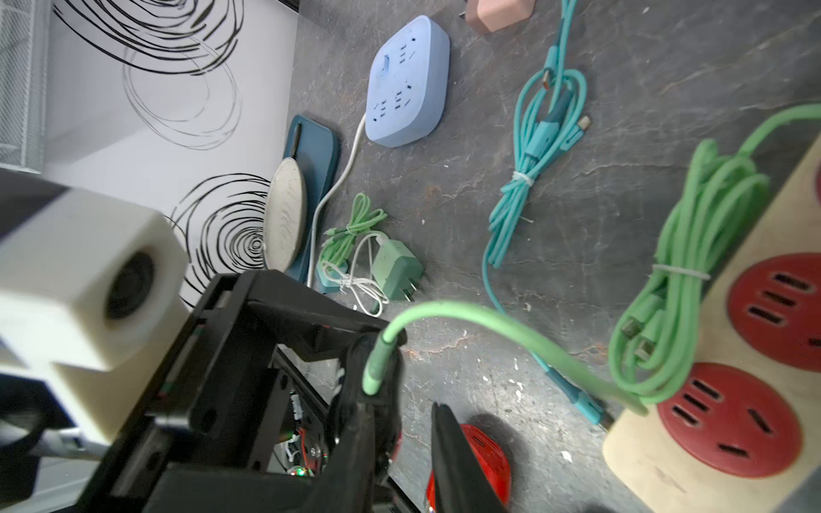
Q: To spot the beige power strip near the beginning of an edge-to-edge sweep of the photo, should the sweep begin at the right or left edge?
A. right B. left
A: A.
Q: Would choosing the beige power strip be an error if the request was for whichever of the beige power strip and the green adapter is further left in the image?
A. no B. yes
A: B.
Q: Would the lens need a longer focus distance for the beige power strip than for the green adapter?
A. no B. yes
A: A.
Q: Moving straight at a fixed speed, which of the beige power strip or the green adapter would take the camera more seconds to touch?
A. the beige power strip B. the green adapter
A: B.
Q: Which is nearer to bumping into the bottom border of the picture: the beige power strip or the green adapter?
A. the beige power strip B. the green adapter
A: A.
